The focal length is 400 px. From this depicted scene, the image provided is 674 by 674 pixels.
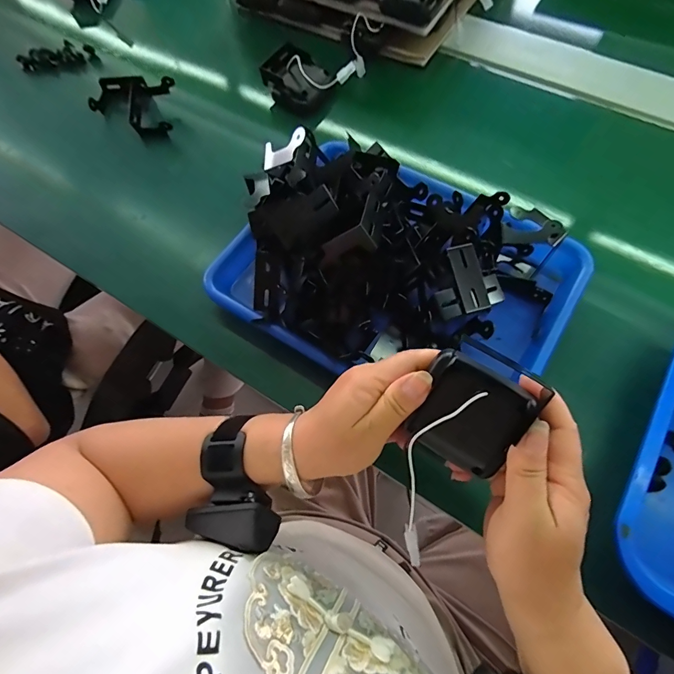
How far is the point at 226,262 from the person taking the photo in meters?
0.423

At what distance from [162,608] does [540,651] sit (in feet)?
0.690

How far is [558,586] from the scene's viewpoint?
210 millimetres

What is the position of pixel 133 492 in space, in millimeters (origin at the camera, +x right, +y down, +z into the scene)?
(-154, 119, 308)

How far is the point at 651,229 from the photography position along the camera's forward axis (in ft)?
2.903

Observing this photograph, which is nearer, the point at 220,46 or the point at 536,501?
the point at 536,501

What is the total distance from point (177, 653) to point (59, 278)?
878mm

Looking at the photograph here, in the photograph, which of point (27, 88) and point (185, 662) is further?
point (27, 88)

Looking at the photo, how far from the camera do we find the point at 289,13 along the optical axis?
0.619 m

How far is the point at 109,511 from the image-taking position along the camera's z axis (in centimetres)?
30.4

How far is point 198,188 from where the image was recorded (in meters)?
0.726

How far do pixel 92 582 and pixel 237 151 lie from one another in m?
0.666

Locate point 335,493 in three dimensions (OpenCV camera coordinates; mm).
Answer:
(-1, 219, 553)

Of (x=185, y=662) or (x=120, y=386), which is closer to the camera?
(x=185, y=662)

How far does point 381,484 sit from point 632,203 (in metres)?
0.876

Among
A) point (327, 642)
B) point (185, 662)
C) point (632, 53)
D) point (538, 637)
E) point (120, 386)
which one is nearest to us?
point (185, 662)

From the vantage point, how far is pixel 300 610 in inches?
9.83

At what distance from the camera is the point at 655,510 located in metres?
0.365

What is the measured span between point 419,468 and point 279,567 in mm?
166

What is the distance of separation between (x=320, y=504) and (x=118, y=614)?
356mm

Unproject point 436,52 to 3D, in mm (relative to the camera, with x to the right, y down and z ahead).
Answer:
(146, -416, 590)

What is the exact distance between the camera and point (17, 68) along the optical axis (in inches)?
25.02

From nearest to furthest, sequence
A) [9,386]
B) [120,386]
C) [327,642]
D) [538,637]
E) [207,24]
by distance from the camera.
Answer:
[538,637]
[327,642]
[9,386]
[120,386]
[207,24]
